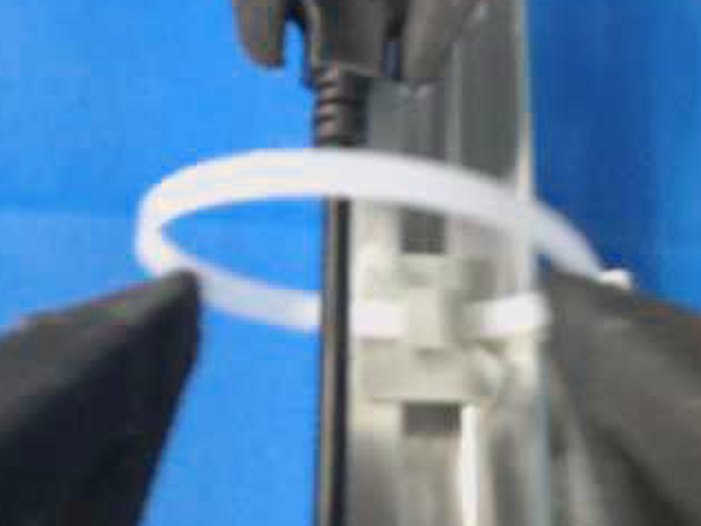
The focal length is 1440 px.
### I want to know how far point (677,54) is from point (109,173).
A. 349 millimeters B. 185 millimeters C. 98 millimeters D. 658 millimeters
C

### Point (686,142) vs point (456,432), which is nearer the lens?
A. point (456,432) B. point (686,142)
A

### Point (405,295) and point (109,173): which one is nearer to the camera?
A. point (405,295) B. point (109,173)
A

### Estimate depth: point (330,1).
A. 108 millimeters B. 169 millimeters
B

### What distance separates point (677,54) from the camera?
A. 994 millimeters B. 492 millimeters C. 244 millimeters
C

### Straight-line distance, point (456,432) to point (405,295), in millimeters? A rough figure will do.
20 millimeters.

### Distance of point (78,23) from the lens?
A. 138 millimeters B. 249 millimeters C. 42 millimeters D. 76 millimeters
B

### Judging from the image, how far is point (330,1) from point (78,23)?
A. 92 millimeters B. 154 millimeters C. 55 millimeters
A

